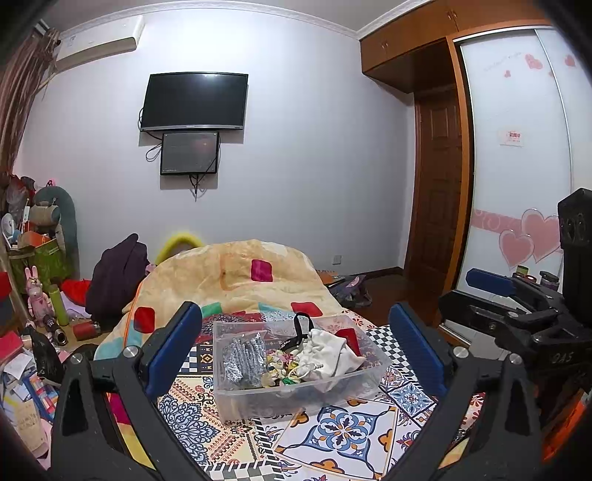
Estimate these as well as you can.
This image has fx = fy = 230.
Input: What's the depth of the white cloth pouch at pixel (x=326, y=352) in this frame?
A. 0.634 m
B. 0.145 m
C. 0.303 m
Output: C
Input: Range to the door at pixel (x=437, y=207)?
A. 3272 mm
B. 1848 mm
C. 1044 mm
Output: B
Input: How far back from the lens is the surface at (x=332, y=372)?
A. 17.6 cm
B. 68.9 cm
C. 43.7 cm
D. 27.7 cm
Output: D
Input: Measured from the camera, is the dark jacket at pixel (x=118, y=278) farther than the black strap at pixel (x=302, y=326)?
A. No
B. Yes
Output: B
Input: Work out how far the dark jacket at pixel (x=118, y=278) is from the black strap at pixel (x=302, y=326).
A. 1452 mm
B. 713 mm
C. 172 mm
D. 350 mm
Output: B
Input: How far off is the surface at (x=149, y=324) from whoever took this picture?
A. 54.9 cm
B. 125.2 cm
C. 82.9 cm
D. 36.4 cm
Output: A
